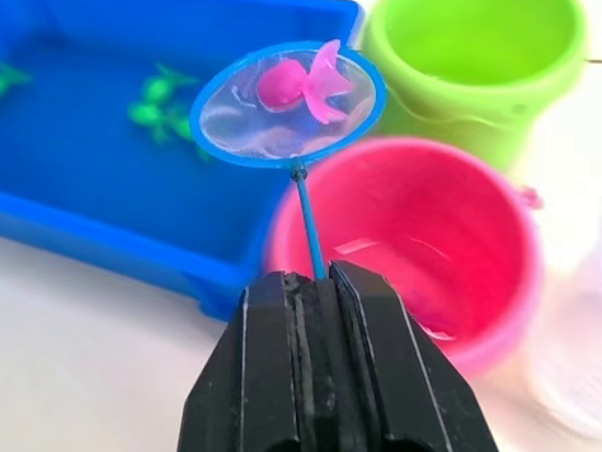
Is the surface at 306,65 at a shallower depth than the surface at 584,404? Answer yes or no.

Yes

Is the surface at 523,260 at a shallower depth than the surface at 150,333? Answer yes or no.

Yes

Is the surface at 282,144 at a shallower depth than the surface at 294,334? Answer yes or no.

No

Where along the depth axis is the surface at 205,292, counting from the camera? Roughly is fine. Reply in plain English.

26 centimetres.

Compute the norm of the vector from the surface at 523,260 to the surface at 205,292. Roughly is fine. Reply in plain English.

That's roughly 16 centimetres.

